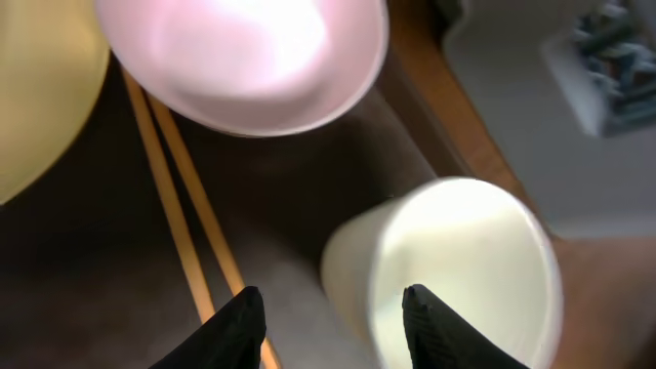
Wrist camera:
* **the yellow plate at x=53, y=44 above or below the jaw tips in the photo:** above
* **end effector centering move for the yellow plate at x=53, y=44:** left by 123 millimeters, up by 64 millimeters
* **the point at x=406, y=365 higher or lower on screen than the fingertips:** lower
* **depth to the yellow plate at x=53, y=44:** 148 millimeters
